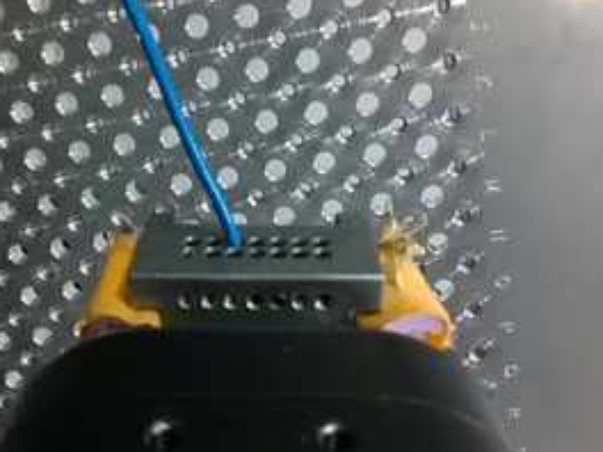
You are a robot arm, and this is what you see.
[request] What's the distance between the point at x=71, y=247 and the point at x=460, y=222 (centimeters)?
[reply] Best guess: 17.7 centimeters.
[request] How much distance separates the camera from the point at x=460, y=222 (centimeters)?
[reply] Maybe 31.1 centimeters.
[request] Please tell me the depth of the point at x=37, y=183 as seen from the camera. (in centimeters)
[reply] The camera is 30.2 centimeters from the point at x=37, y=183.
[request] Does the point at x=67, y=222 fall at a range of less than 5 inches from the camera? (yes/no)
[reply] No.
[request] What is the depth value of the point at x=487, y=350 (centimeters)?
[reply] The camera is 32.8 centimeters from the point at x=487, y=350.
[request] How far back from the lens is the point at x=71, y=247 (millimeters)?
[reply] Approximately 313 millimeters.
